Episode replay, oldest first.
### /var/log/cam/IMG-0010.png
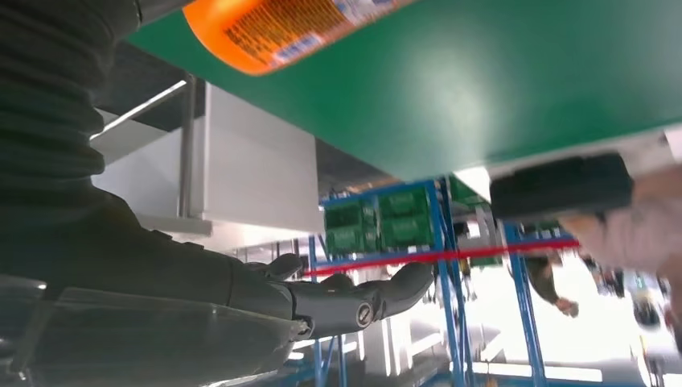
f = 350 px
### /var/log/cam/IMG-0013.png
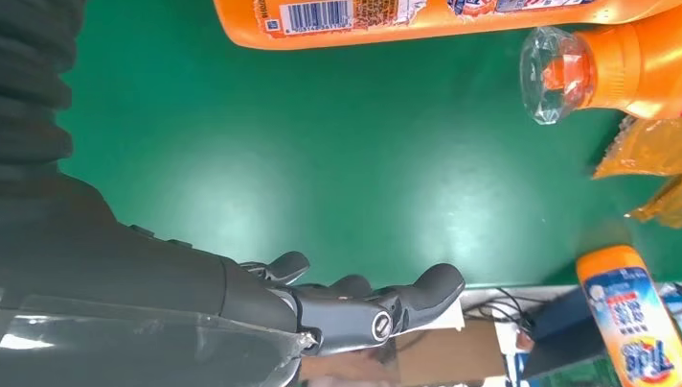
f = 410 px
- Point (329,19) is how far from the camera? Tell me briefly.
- The distance between the lens and point (329,19) is 19 cm.
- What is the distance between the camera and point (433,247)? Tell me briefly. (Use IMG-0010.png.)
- In camera coordinates, point (433,247) has a depth of 238 cm.
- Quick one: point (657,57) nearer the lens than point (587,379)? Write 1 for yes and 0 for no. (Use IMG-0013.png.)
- 1
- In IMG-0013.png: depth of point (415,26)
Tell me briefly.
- Looking through the camera, point (415,26) is about 20 cm away.
